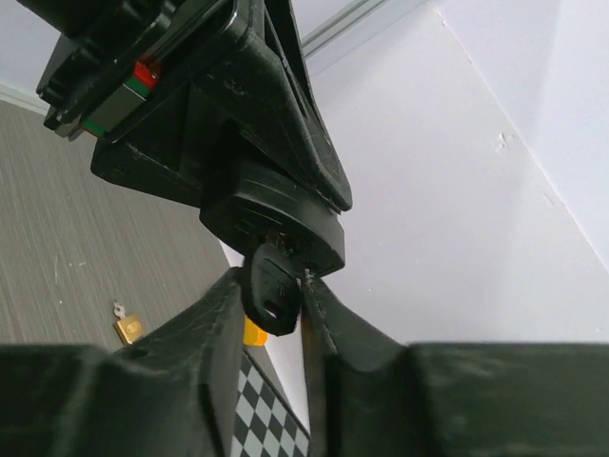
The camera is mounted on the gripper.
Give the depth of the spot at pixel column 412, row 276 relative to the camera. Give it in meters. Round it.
The camera is 0.76 m from the spot at pixel column 412, row 276.
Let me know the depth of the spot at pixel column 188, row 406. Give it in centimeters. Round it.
Approximately 7 cm.
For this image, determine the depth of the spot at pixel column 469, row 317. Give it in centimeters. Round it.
It's 72 cm away.
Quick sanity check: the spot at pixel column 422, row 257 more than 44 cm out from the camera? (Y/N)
Y.
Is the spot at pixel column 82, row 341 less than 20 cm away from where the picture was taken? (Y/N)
N.
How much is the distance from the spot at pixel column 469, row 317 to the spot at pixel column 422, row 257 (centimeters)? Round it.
I get 13 cm.
